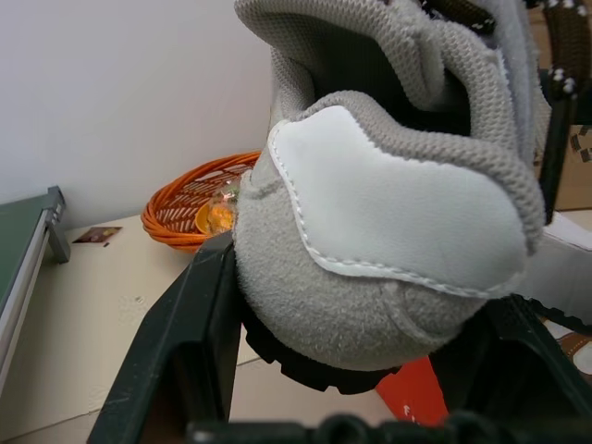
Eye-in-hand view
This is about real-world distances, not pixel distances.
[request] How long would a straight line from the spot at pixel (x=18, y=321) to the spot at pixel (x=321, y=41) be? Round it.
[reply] 0.34 m
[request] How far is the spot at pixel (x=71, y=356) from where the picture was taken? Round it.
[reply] 0.33 m
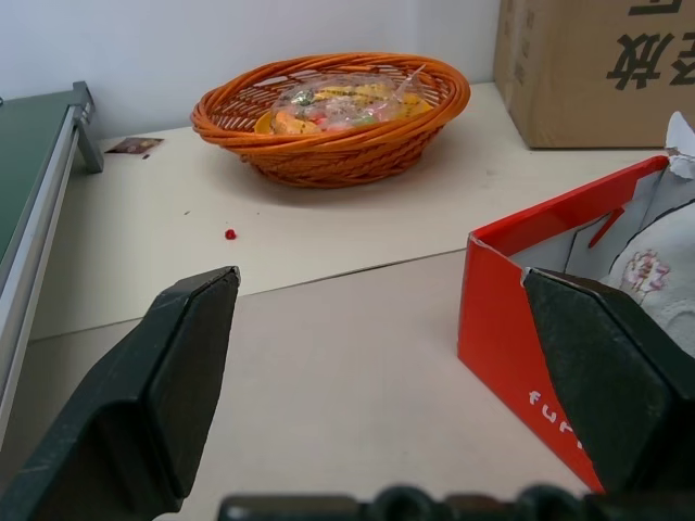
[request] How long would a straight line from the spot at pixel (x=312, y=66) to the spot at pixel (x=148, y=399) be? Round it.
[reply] 0.55 m
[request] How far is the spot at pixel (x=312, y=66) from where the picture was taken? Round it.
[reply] 0.54 m
